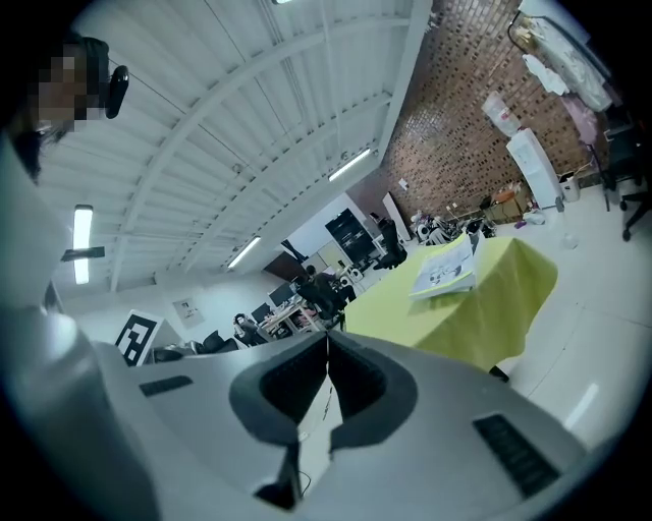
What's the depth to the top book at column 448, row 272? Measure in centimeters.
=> About 39.9 cm from the camera.
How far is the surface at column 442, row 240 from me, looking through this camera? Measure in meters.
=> Somewhere near 2.236 m.
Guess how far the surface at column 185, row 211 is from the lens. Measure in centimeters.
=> 209.4 cm or so.
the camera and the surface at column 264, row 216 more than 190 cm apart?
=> Yes.
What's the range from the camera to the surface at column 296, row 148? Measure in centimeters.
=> 250.3 cm.
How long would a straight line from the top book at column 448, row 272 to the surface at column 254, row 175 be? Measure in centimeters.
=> They're about 324.3 cm apart.
